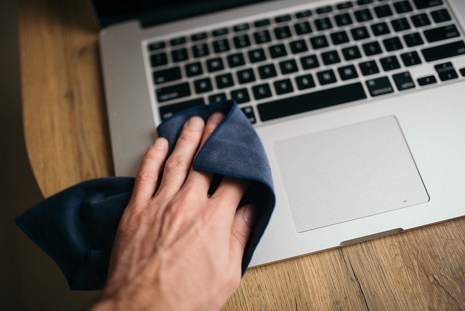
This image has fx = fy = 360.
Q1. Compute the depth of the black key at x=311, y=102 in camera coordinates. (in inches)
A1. around 12.0 inches

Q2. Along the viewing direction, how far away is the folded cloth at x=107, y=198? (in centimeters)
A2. around 26.9 centimeters

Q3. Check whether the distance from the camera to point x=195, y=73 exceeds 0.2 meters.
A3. yes

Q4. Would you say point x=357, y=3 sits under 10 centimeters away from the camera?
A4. no

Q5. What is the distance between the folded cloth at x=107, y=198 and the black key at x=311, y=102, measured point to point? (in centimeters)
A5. around 18.1 centimeters

